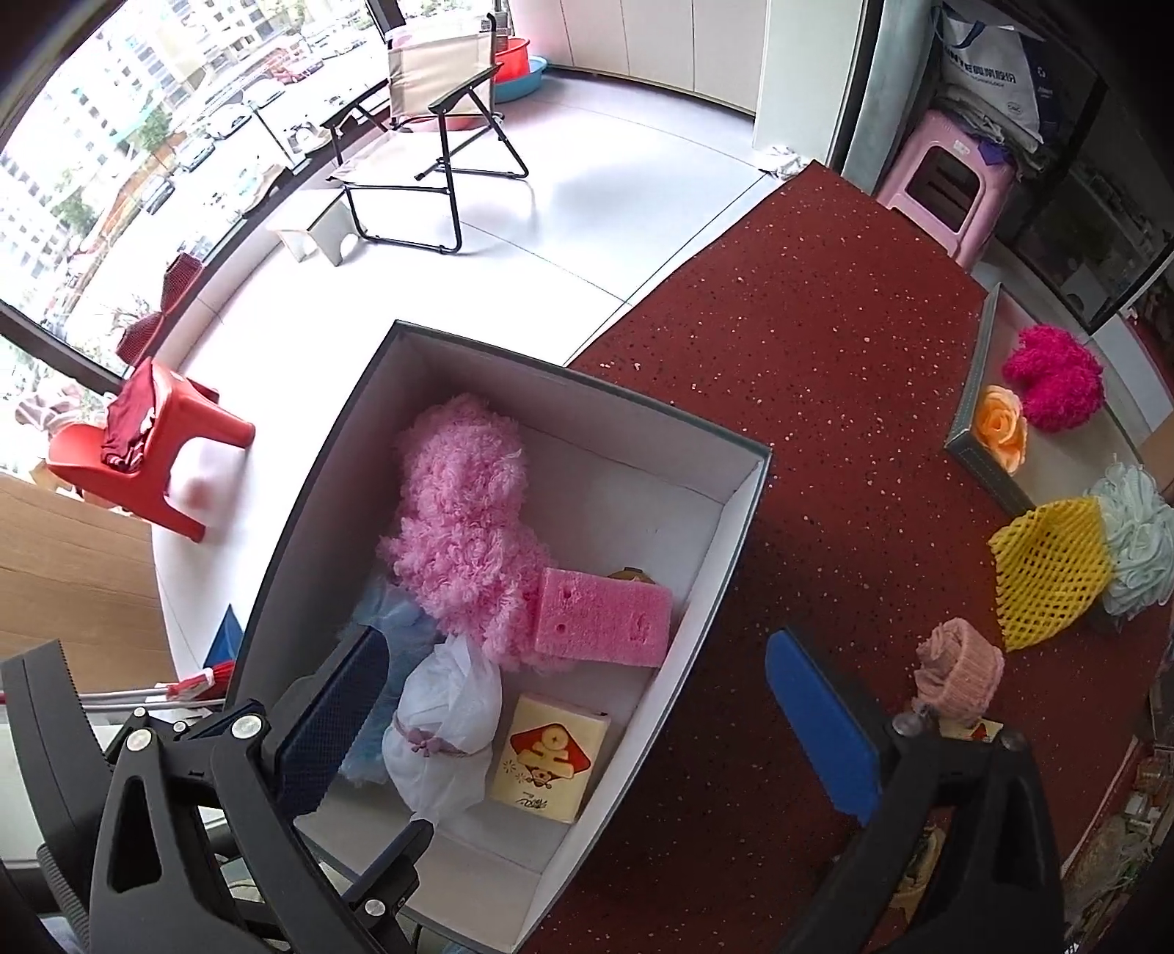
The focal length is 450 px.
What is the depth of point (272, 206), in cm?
111.5
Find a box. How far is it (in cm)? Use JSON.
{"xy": [544, 766], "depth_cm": 22.1}
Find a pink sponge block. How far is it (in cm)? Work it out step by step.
Position in the image: (588, 617)
Edge pixels: (598, 661), (609, 578)
Apparent size = √((609 - 598)² + (661 - 578)²) = 84 px
True size ≈ 4.2 cm
Distance from the camera = focal length · true size / apparent size = 450 · 4.2 / 84 = 22.5 cm
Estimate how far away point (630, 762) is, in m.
0.17
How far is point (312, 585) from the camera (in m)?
0.23
